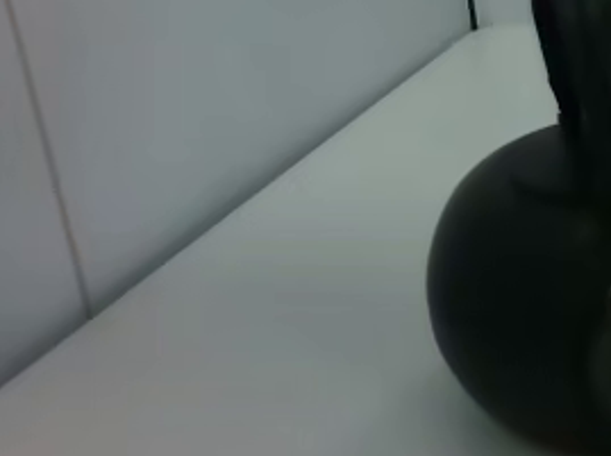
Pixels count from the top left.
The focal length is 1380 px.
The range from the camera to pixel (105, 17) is 61.4 cm.
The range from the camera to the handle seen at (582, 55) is 38.6 cm.
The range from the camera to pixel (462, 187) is 45.2 cm.
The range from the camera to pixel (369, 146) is 74.7 cm.
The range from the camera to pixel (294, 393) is 51.3 cm.
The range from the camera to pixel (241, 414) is 50.7 cm.
